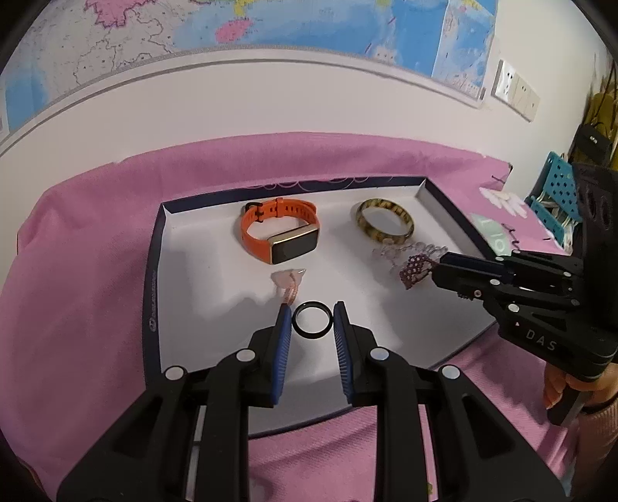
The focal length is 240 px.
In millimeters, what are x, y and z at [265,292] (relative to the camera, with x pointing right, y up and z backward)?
(-33, -31, -169)

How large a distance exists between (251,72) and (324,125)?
0.119 meters

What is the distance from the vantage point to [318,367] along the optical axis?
13.8cm

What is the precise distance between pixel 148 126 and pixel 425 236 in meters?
0.338

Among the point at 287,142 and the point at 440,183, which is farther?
the point at 440,183

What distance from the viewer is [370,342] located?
0.086m

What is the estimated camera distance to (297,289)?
0.173 meters

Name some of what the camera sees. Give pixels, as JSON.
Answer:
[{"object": "teal perforated bin", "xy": [556, 189]}, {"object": "clear bead bracelet", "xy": [409, 251]}, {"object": "black ring", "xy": [312, 319]}, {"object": "orange smart band", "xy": [279, 233]}, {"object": "pink cloth", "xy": [77, 270]}, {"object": "pink ring", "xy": [287, 281]}]

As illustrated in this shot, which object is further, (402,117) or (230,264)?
(402,117)

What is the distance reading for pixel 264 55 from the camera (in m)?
0.191

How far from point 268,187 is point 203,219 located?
6.7 cm

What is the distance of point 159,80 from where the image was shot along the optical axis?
0.552ft

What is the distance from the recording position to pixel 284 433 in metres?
0.106

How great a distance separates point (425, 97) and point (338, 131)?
156mm

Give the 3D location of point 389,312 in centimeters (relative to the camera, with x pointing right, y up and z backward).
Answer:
(6.0, -4.8, -17.0)

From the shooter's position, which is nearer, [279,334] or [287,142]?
[279,334]

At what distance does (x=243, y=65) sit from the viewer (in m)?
0.194

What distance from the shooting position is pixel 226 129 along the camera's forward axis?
245 millimetres
